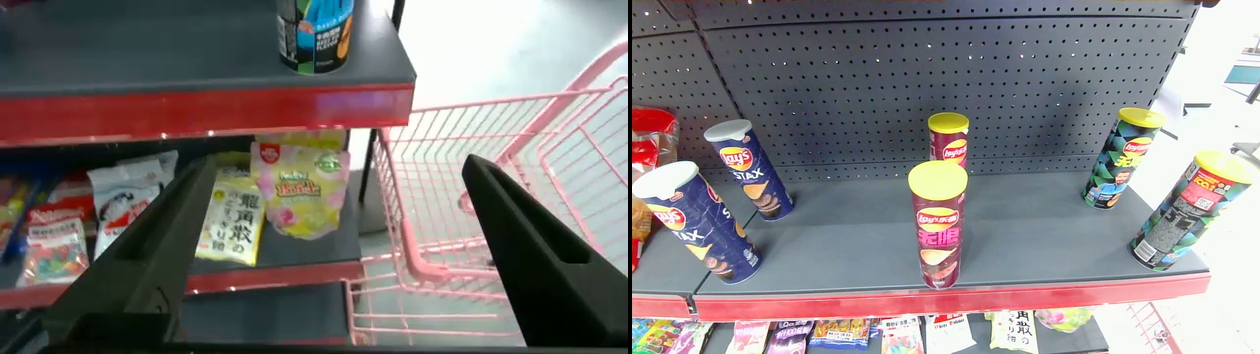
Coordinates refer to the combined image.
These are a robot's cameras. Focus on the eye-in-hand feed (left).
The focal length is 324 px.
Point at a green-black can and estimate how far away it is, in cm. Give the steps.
Location: (314, 34)
Opposite edges: (280, 37), (349, 37)
Span in pixels = 349 - 280 = 69 px
Actual span ≈ 5.9 cm
Distance from the camera = focal length · actual span / span in pixels = 324 · 5.9 / 69 = 27.7 cm
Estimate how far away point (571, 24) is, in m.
2.361
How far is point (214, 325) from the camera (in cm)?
93.7
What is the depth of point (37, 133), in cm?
28.6
